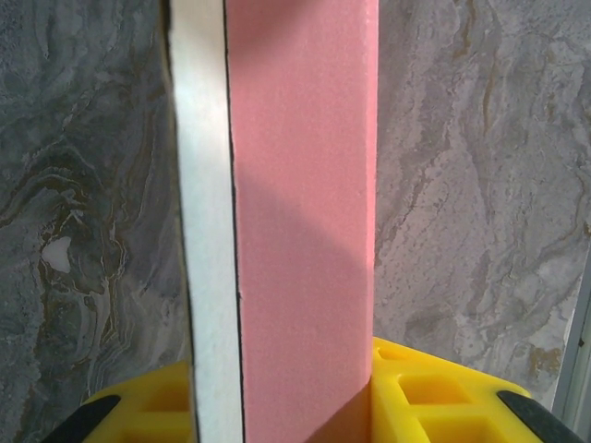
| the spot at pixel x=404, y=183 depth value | 19 cm |
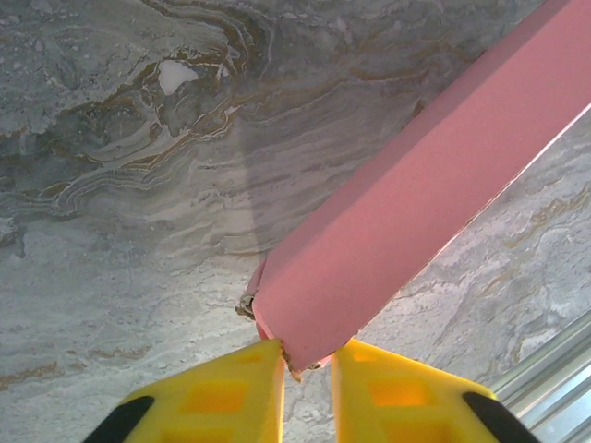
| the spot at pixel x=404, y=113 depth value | 23 cm |
